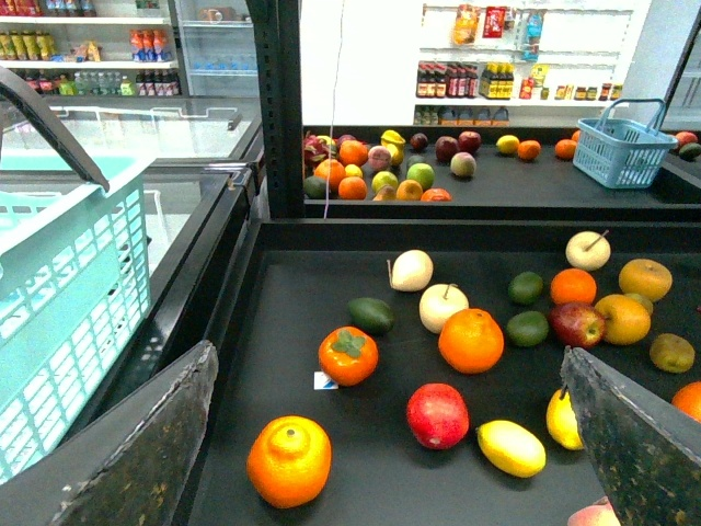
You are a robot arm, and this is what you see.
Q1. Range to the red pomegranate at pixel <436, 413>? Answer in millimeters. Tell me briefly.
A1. I'd estimate 542 mm.

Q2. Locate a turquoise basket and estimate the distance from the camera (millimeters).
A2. <65, 296>, 361 mm

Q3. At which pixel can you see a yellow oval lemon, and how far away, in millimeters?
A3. <510, 447>, 530 mm

